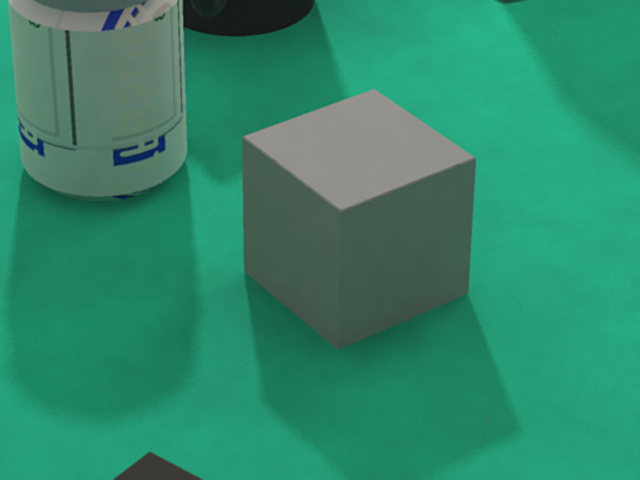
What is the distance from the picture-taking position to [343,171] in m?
0.693

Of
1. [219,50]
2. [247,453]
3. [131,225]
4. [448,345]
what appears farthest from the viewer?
[219,50]

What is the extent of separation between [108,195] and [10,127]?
2.86 inches

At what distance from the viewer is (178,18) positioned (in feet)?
2.482

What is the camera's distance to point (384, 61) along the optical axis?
0.868 metres

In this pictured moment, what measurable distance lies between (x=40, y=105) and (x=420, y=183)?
152mm

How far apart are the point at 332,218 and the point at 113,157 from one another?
11.7 cm

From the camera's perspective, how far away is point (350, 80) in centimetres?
85.5

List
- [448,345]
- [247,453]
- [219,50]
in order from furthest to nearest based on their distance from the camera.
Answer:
[219,50] > [448,345] > [247,453]

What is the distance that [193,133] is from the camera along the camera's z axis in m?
0.820

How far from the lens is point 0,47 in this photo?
34.47 inches

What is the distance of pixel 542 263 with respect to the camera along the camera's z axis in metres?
0.748

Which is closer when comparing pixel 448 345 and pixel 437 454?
pixel 437 454

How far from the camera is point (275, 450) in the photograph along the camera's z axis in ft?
2.171

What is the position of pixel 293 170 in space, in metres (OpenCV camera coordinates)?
(-0.009, -0.023, 0.693)

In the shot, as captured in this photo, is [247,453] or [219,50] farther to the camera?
[219,50]

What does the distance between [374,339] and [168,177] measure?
118 millimetres

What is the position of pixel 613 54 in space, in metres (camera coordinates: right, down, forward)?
(0.122, -0.077, 0.875)

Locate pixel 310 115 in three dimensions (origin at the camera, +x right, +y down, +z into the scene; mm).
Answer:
(-3, -43, 722)

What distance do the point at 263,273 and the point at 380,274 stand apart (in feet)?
0.165

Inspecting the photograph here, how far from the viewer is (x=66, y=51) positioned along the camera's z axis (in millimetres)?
738

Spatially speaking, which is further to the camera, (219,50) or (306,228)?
(219,50)

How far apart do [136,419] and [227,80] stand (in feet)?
0.719
